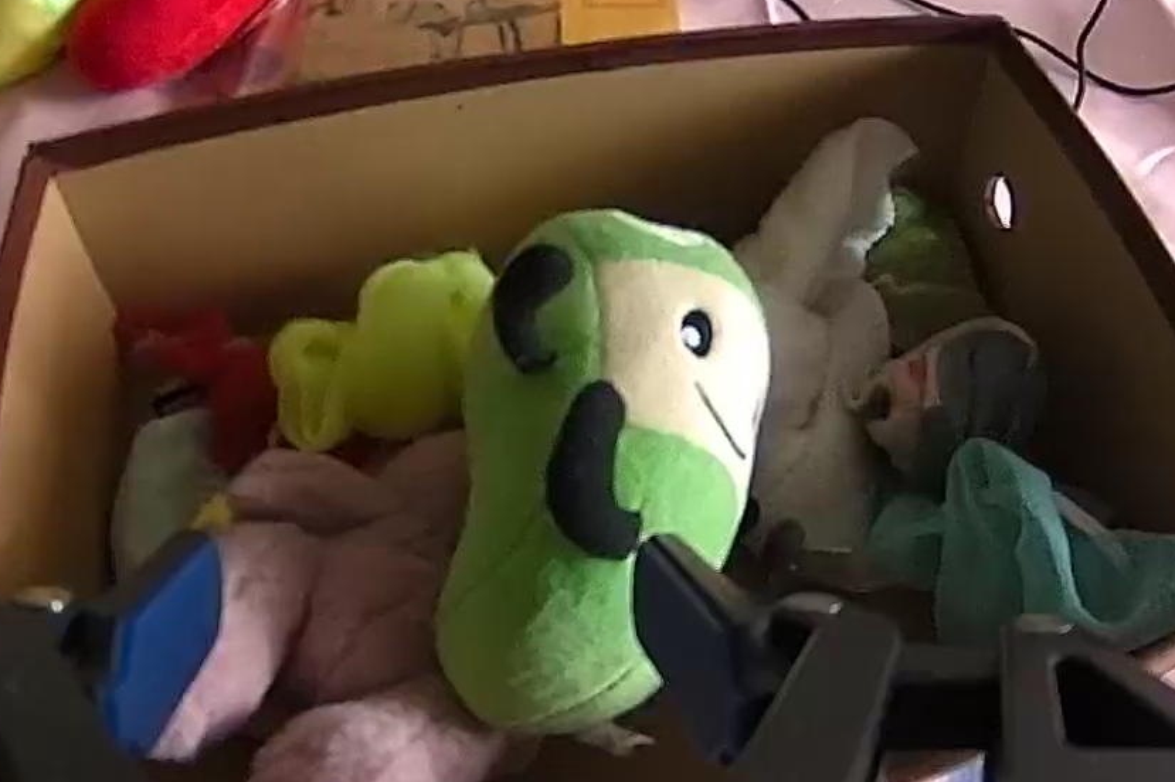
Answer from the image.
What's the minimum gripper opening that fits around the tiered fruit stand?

tiered fruit stand not found

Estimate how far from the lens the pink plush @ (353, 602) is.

approx. 0.232 metres

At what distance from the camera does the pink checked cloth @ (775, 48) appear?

pink checked cloth not found

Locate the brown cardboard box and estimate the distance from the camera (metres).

(522, 91), 0.315 metres

